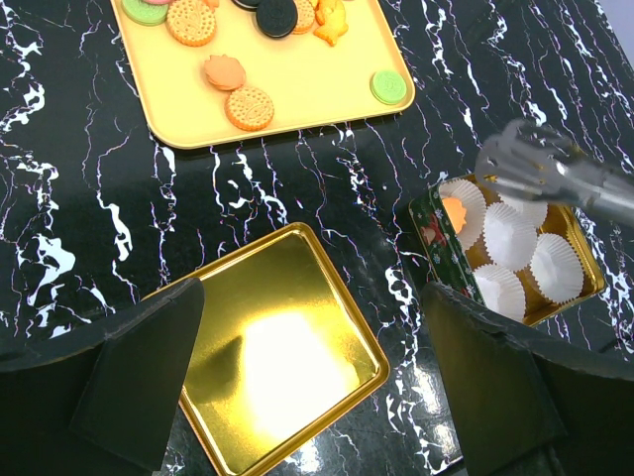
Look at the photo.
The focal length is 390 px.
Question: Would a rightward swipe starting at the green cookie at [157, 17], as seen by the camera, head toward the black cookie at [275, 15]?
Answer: Yes

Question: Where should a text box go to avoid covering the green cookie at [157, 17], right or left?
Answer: Right

